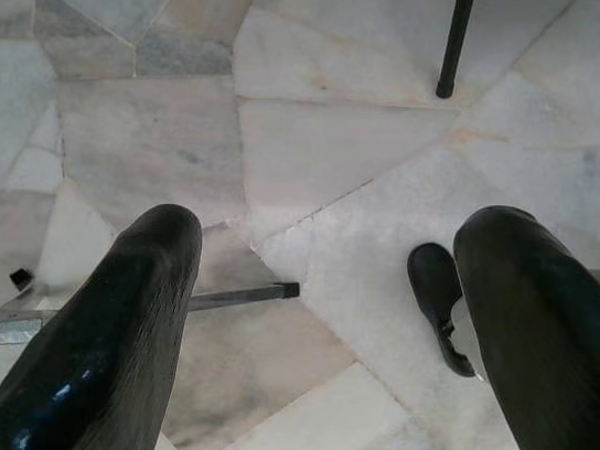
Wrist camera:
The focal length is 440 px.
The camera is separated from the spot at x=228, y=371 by 26.1 inches.
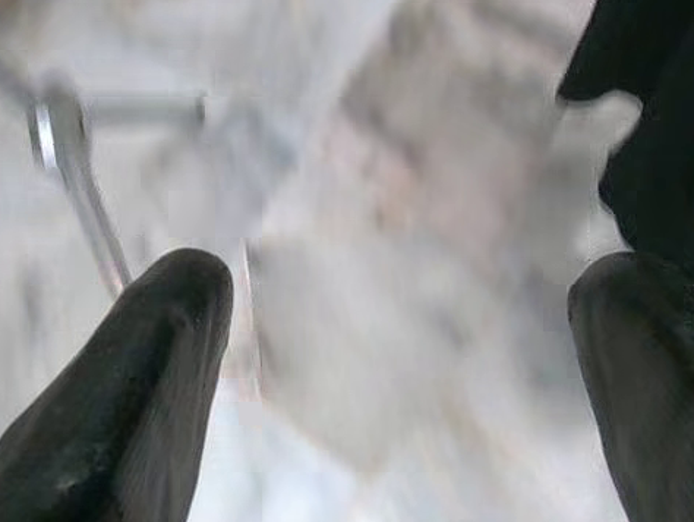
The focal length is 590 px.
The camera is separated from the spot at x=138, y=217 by 33.2 inches.
